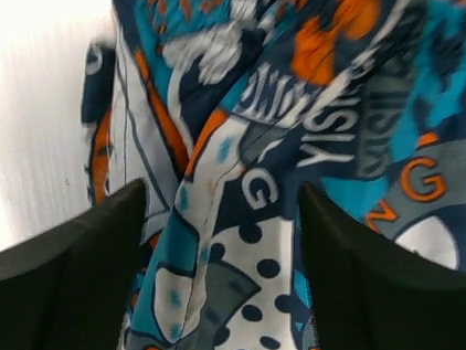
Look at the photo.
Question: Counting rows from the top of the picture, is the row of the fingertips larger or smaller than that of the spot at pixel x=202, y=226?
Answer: Smaller.

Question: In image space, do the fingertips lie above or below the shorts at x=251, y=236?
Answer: Above.

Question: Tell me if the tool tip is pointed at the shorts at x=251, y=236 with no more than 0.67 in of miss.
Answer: No.

